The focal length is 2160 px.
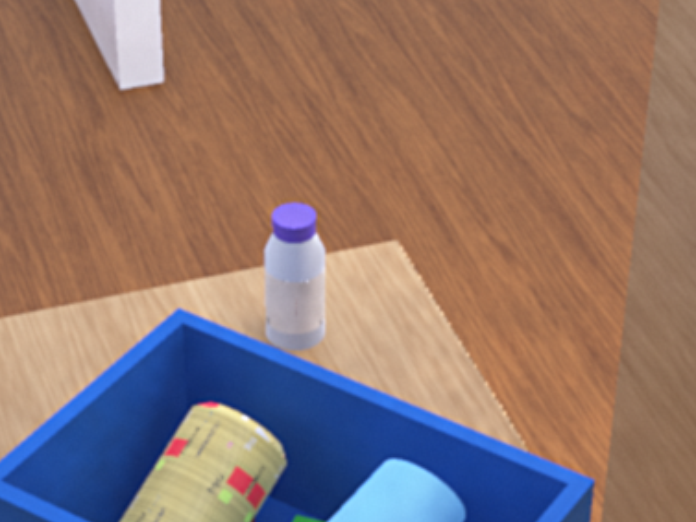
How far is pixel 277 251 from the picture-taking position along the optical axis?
1.503m

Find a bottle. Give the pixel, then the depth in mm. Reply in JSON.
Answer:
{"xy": [294, 279], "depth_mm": 1507}

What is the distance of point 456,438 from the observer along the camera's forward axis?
4.225 ft

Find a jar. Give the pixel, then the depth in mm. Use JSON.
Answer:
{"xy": [205, 489], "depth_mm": 1285}

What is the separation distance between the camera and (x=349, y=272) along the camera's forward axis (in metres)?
1.621

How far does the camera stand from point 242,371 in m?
1.366

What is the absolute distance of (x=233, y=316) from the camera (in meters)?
1.576

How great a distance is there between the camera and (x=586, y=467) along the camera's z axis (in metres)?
2.713
